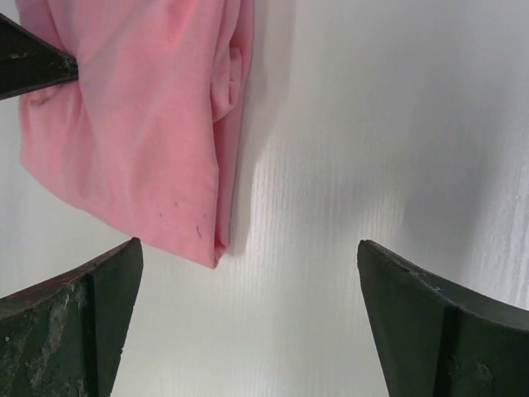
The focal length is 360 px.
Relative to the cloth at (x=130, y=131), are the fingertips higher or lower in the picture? lower
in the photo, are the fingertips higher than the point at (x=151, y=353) yes
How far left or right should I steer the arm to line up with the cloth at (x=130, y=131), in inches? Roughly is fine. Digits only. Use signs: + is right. -3
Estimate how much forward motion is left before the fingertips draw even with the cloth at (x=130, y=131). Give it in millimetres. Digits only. 110
